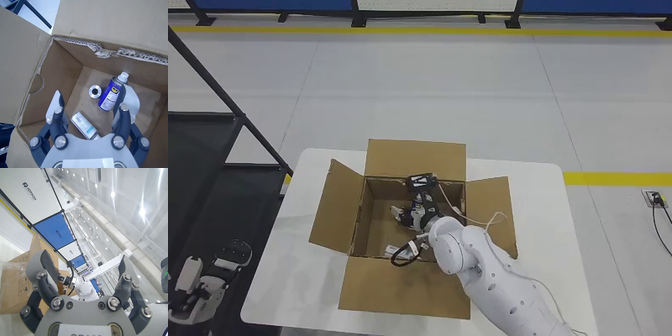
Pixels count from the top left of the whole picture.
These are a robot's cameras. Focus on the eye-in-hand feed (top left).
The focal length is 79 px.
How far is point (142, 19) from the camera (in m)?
0.100
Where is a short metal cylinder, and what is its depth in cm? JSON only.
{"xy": [95, 91], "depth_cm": 25.6}
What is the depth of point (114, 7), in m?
0.115
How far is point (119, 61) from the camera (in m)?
0.152
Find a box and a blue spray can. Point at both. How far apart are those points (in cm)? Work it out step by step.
Box: pixel (121, 21), depth ≈ 11.3 cm
Blue spray can: pixel (110, 95), depth ≈ 19.8 cm
Offset in the image plane ≈ 12.5 cm
Depth offset = 19.8 - 11.3 = 8.5 cm
Total distance = √(offset in the image plane² + depth offset²) = √(12.5² + 8.5²) = 15.1 cm
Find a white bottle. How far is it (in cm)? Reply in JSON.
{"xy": [84, 126], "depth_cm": 23.2}
